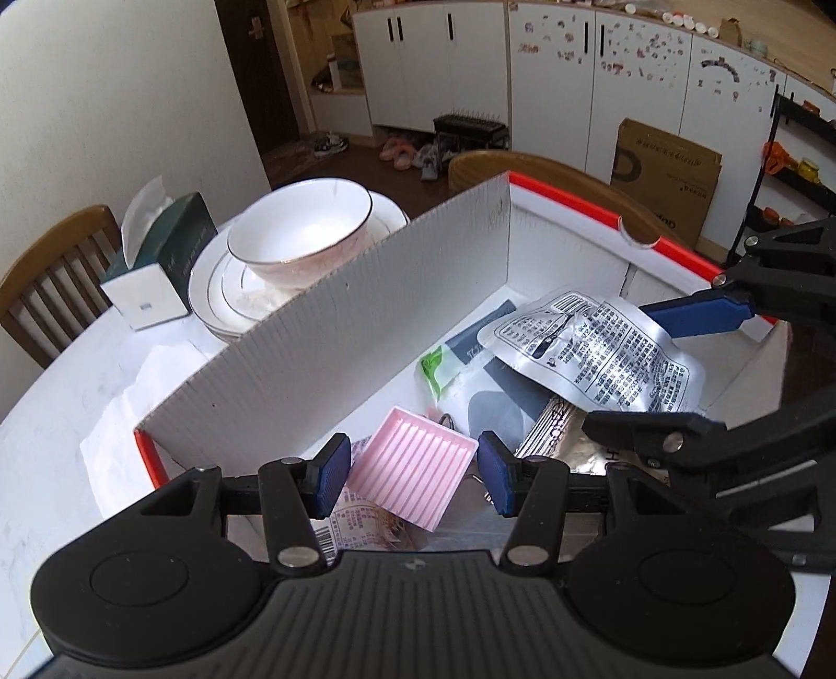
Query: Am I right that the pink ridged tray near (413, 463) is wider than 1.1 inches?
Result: Yes
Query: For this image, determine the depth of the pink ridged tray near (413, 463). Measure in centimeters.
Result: Approximately 15.9 centimeters
